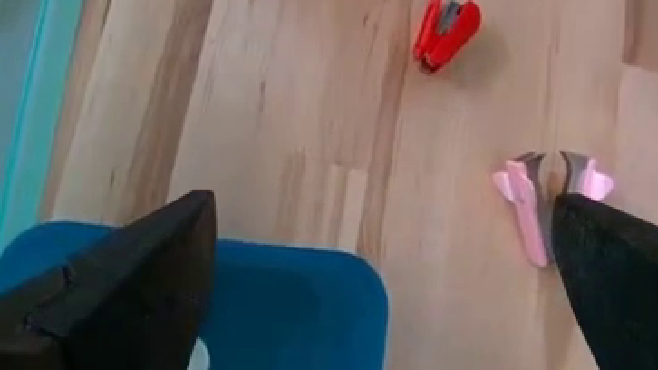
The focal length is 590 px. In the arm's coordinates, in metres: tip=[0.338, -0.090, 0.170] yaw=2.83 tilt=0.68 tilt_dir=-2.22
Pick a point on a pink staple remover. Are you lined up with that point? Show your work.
Pink staple remover: at (517, 180)
Spot straight below the gripper: (280, 269)
Offset right in the image ≈ 0.119 m
Offset up in the image ≈ 0.045 m
Image right, in the arm's axes = (cos(yaw), sin(yaw)) = (cos(2.83), sin(2.83)) = (-0.952, 0.307)
Image up, in the arm's axes = (-sin(yaw), cos(yaw)) = (-0.307, -0.952)
Move = offset right × image right + offset up × image up = 0.119 × (-0.952, 0.307) + 0.045 × (-0.307, -0.952) = (-0.127, -0.006) m
Target = tip + move = (0.338, -0.090) + (-0.127, -0.006) = (0.211, -0.096) m
Distance to move = √((-0.127)² + (-0.006)²) = 0.127 m
Lined up (within 0.02 m)? 0.127 ≥ 0.02, so no
